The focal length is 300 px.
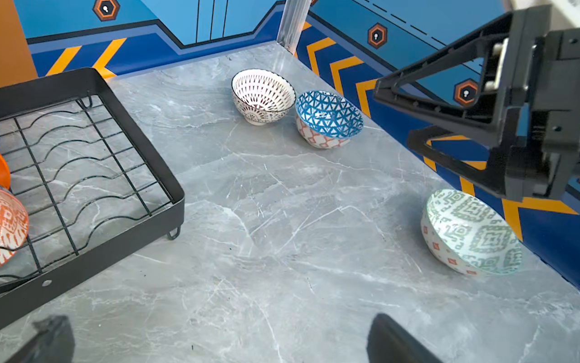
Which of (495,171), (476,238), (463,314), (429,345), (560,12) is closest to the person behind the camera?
(560,12)

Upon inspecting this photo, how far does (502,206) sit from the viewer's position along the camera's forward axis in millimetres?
637

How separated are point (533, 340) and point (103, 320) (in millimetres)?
514

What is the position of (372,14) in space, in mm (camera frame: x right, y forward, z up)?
(163, 658, 322)

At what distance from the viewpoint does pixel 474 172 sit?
28.5cm

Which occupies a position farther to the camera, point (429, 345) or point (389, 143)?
point (389, 143)

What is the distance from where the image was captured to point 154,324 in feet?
1.02

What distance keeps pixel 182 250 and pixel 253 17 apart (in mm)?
562

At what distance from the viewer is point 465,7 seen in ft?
1.83

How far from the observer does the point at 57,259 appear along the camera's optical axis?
29.5 centimetres

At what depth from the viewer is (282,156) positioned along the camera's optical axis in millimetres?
524

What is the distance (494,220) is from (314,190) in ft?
0.80

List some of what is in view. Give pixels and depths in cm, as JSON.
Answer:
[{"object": "pale green bowl", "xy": [470, 233], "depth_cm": 51.8}]

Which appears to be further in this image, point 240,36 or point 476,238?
point 240,36

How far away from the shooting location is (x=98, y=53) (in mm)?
495

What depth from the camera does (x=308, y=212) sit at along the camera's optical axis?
469 mm

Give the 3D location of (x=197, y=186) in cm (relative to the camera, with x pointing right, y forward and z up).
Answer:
(-13.9, 43.3, -0.6)

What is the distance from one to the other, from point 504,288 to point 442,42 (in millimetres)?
380
